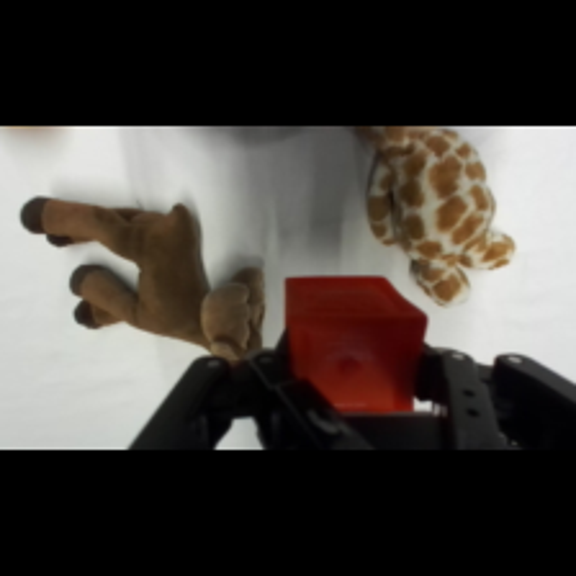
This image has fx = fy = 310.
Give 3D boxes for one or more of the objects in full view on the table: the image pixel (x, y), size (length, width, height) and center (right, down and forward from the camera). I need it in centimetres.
- giraffe plush toy: [428, 194], [16.8, 9.7, 6.1], [12.5, -6.9, 26.3] cm
- brown plush toy: [173, 297], [18.5, 11.7, 6.7], [-11.2, -1.1, 27.0] cm

